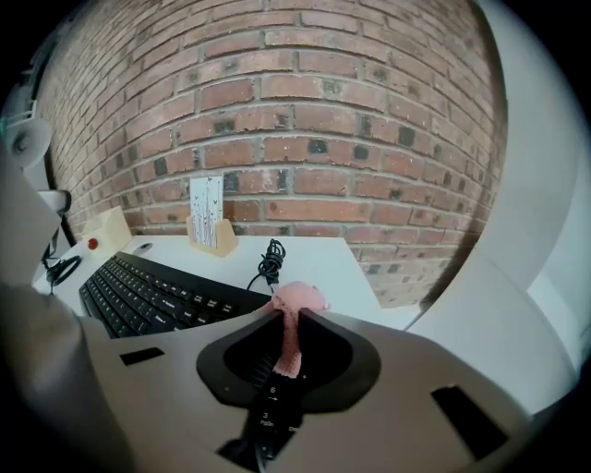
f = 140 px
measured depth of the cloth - 4.1 inches
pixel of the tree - No tree in view
